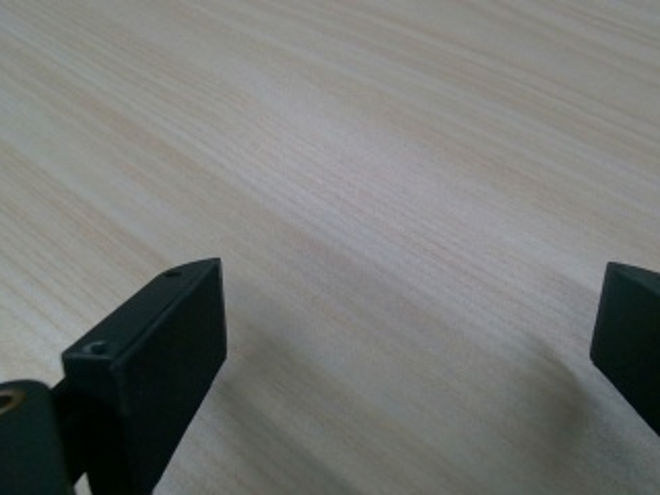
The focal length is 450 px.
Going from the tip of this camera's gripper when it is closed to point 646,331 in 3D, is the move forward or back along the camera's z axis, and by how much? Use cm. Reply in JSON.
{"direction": "back", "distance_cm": 3.8}

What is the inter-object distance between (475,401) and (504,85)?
10.6 cm

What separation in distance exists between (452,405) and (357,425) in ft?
0.07

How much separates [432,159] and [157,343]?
98mm

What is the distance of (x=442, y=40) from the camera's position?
0.529 ft

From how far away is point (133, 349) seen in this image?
0.06 meters

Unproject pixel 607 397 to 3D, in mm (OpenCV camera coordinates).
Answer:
(67, 36, 102)

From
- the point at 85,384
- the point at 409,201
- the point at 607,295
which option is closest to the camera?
the point at 85,384

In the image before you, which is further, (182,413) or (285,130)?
(285,130)

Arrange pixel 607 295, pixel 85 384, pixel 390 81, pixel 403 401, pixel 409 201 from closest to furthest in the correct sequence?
pixel 85 384 < pixel 607 295 < pixel 403 401 < pixel 409 201 < pixel 390 81

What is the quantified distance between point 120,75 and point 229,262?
8.5 cm

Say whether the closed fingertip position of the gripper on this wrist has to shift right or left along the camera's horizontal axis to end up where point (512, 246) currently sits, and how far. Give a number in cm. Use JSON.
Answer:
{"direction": "right", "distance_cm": 3.4}

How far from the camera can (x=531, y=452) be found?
98 millimetres

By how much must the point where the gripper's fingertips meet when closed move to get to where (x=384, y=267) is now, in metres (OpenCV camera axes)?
(-0.003, -0.001, 0.010)

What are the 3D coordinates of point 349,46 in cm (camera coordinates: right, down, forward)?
(0.7, -7.3, 16.1)

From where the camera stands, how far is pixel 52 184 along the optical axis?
13.8cm

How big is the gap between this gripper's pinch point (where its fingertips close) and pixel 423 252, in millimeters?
15

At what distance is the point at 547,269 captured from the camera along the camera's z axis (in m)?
0.12

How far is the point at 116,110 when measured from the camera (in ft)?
0.49

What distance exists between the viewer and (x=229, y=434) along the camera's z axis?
0.341ft

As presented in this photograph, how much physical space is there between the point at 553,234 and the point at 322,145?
0.242ft

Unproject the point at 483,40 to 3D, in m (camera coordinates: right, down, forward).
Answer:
(0.057, -0.076, 0.160)

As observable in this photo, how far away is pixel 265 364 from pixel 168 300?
0.140 ft

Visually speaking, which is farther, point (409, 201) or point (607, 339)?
point (409, 201)

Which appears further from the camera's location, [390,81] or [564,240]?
[390,81]

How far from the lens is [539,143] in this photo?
0.14 m

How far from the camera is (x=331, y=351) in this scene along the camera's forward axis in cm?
11.1
